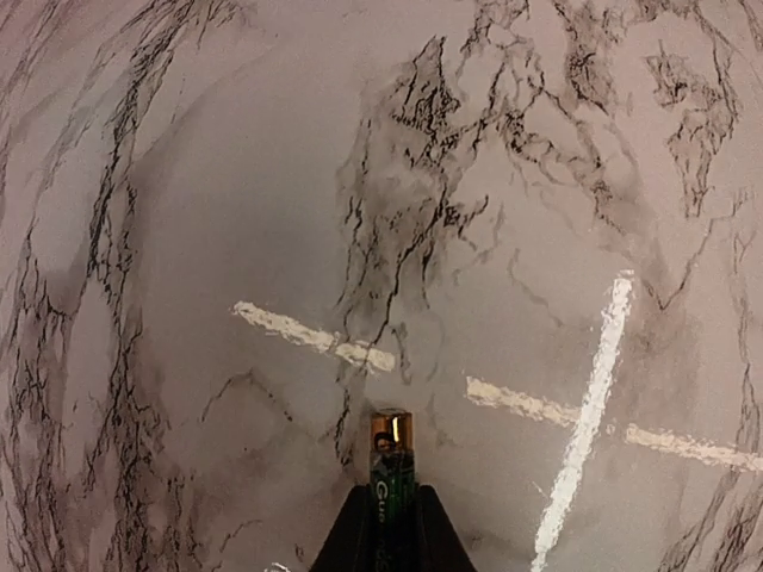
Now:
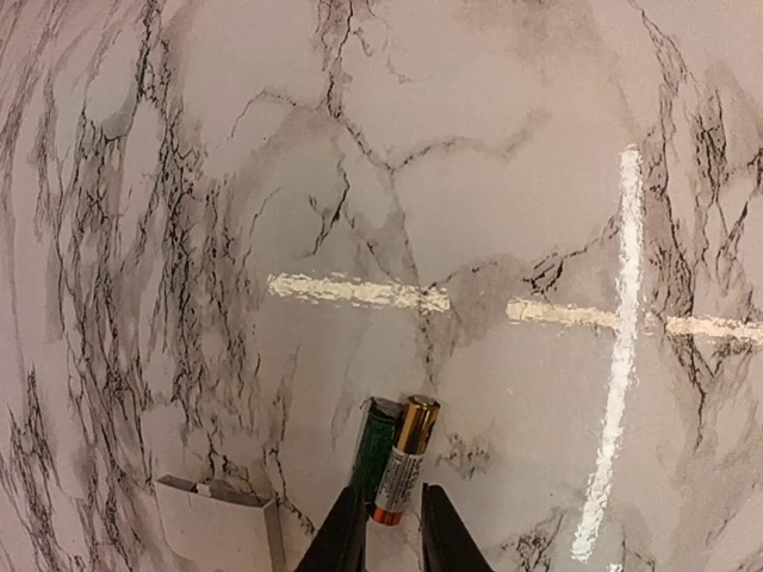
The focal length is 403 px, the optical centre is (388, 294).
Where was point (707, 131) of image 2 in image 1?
[741, 523]
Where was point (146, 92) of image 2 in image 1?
[98, 267]
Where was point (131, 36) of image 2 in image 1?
[96, 148]
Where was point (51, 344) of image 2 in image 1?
out of view
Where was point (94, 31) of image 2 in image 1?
[62, 105]
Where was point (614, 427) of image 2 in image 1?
out of view
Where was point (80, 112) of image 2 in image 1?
[26, 233]
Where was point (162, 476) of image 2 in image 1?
out of view
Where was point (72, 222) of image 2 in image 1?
[9, 386]
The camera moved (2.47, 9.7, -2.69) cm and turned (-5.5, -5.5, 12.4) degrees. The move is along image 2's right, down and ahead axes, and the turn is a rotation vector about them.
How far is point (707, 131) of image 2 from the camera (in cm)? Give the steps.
Match in image 1: (741, 523)
Lens distortion: too large to triangulate
Depth by eye ≈ 10.2 cm
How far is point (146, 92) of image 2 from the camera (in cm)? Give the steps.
Match in image 1: (98, 267)
Lens distortion: too large to triangulate
Depth by eye ≈ 15.3 cm
